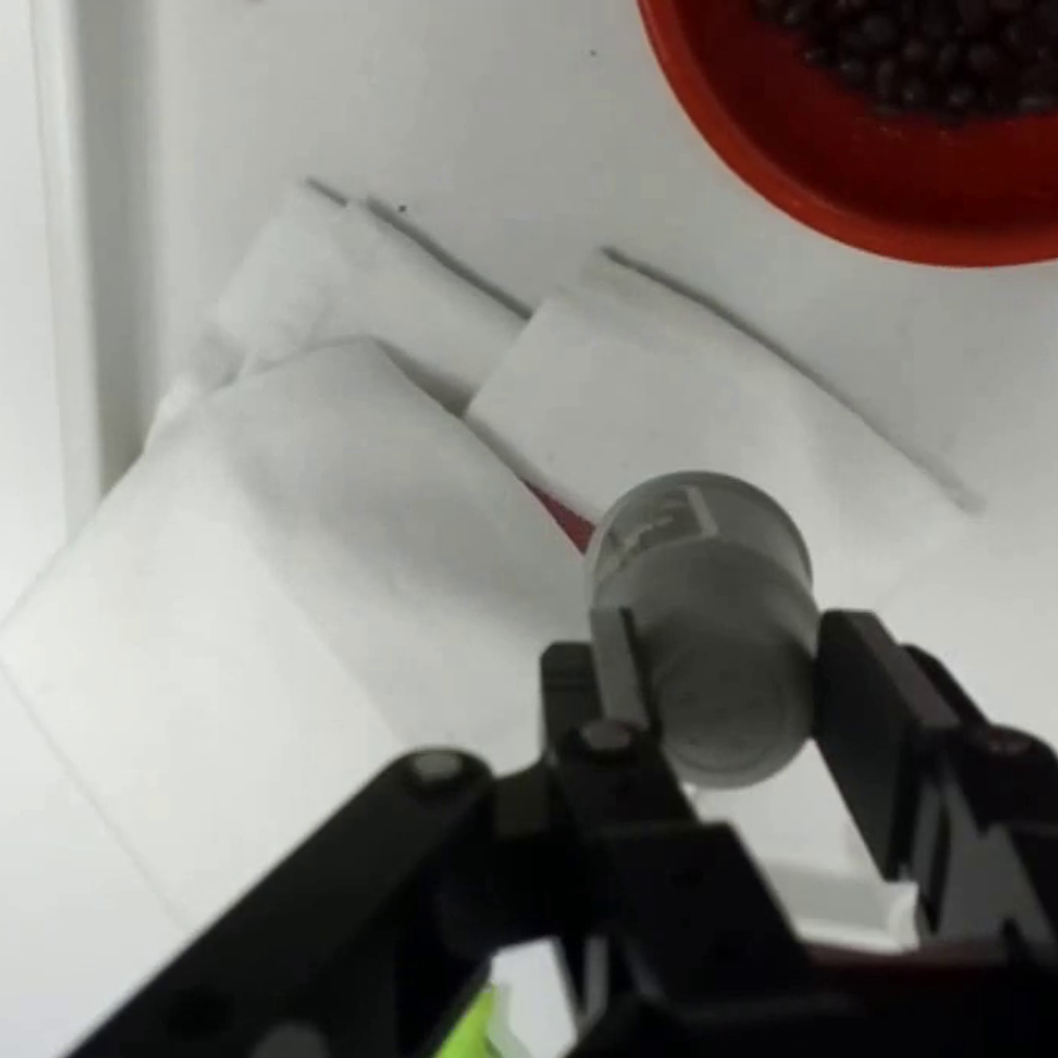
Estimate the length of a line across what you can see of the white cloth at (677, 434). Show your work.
Actual size ≈ 13.6 cm
Edge pixels: (525, 329), (893, 583)
Size in pixels = √((893 − 525)² + (583 − 329)²) = 447 px
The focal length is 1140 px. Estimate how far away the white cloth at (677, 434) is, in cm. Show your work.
Distance = focal length × actual size / size in pixels = 1140 × 13.6 / 447 = 34.7 cm
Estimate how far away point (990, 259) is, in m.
0.256
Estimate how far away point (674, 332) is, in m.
0.320
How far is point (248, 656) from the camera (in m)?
0.333
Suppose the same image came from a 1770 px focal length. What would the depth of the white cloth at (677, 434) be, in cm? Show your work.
Distance = focal length × actual size / size in pixels = 1770 × 13.6 / 447 = 53.9 cm
